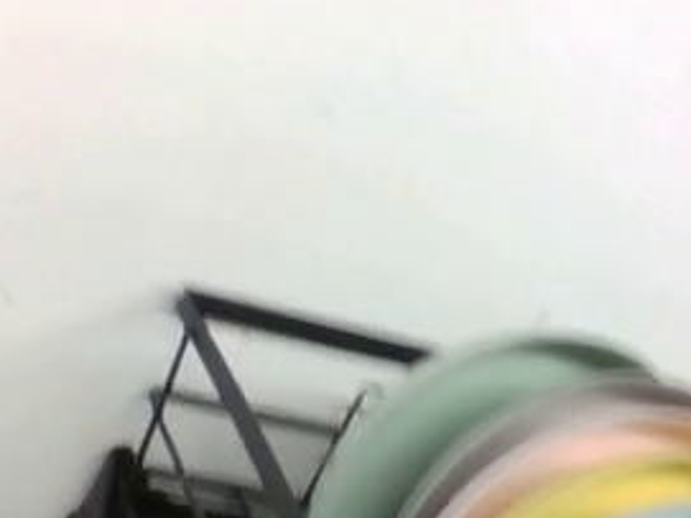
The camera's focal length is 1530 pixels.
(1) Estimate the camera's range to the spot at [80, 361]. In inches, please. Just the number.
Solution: 28.8
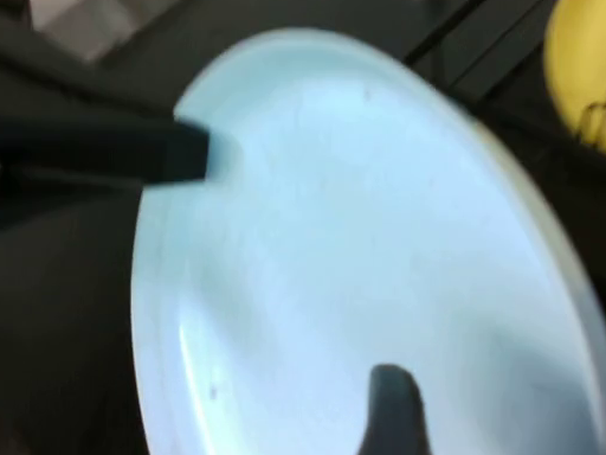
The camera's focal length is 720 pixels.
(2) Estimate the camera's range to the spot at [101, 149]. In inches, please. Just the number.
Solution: 8.6
